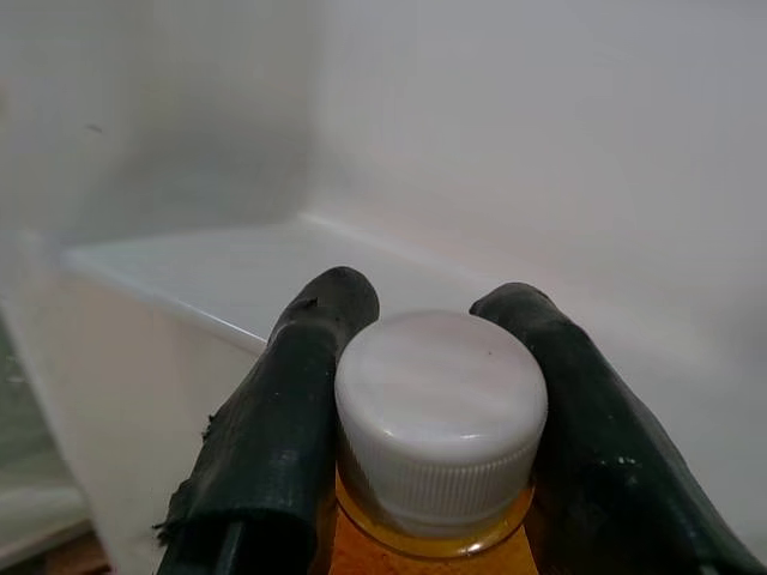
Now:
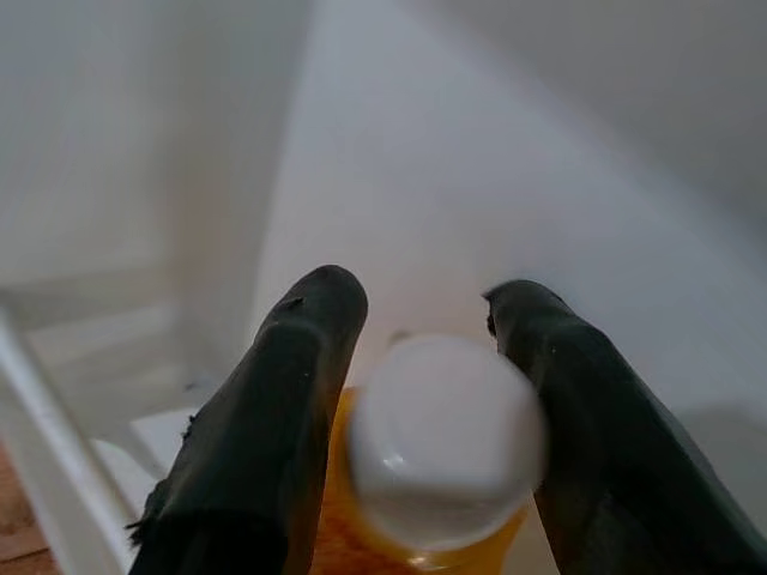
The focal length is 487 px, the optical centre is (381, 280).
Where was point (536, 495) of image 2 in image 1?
on the gripper
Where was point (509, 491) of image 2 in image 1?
on the gripper
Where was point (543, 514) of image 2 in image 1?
on the gripper
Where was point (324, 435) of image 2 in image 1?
on the gripper
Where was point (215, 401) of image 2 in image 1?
on the gripper
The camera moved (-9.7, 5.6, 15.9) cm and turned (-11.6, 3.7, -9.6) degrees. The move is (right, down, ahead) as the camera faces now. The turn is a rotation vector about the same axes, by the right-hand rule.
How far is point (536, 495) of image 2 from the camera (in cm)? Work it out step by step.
Match in image 1: it moves with the camera, so can't triangulate
Estimated depth ≈ 7.5 cm
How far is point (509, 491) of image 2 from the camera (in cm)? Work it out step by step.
Match in image 1: it moves with the camera, so can't triangulate
Estimated depth ≈ 6.8 cm
